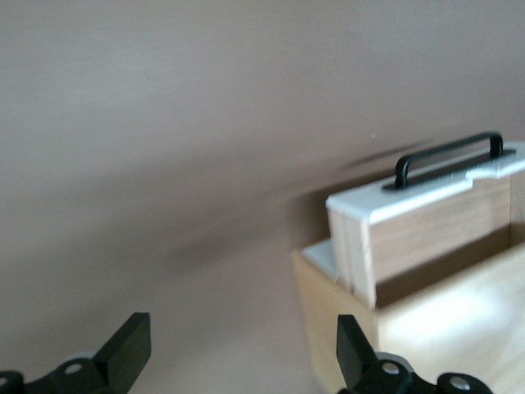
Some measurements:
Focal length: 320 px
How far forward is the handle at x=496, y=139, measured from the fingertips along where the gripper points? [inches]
Around 10.3 in to go.
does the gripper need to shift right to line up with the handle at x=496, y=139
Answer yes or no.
Yes.
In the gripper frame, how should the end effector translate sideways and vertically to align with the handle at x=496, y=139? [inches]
The gripper should go 12.4 in to the right and 4.7 in up.
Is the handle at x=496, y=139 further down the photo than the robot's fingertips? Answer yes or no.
No.
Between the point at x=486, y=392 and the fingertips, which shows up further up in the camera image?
The fingertips are further up in the camera image.
